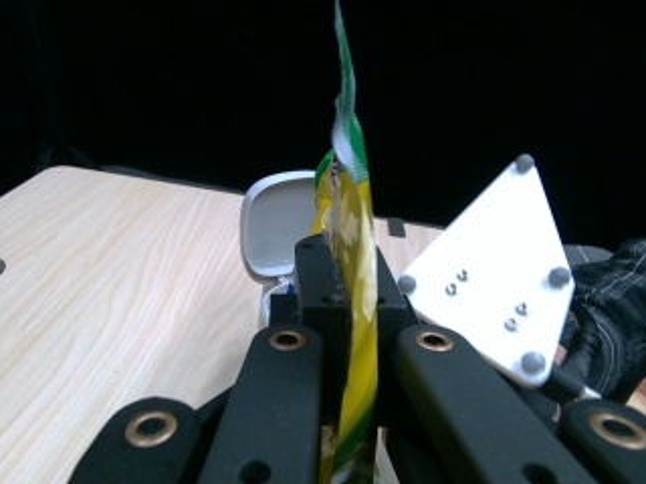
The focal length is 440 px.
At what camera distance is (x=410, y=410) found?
0.072 meters

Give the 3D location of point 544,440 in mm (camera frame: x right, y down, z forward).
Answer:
(26, 23, 53)

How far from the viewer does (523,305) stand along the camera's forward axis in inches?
6.19

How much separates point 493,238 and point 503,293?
0.080 ft

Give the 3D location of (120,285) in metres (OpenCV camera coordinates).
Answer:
(-0.209, 0.045, 0.437)

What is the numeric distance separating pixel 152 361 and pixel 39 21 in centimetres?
134.8

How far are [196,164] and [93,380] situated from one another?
115.5cm

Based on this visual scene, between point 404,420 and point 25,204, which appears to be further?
point 25,204

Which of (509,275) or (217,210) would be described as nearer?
(509,275)

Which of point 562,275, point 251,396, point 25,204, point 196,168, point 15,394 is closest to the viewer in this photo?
point 251,396

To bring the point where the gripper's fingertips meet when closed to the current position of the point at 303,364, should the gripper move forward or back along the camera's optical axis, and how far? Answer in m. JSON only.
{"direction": "back", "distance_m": 0.046}

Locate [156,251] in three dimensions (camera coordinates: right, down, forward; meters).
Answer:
(-0.191, 0.010, 0.491)

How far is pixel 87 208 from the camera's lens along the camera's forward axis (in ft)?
1.788

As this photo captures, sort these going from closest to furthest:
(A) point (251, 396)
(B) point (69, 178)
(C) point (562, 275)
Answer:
(A) point (251, 396) → (C) point (562, 275) → (B) point (69, 178)

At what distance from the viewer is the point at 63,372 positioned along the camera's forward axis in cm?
34.3

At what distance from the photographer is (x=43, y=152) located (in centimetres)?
146.0

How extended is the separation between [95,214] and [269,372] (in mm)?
550

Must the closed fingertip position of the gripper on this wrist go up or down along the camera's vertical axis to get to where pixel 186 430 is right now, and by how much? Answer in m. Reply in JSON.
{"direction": "down", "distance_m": 0.017}

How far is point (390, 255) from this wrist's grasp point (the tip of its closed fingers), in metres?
0.438

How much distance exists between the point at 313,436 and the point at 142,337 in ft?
1.223

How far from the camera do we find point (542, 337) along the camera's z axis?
15.2 centimetres

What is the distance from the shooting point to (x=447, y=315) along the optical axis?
0.158m

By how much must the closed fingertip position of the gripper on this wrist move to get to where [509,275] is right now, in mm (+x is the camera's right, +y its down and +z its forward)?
(65, 5, 50)

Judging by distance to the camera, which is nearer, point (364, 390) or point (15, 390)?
point (364, 390)

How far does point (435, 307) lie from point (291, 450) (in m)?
0.117

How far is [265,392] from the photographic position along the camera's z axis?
61 millimetres

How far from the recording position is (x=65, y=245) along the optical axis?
478 mm
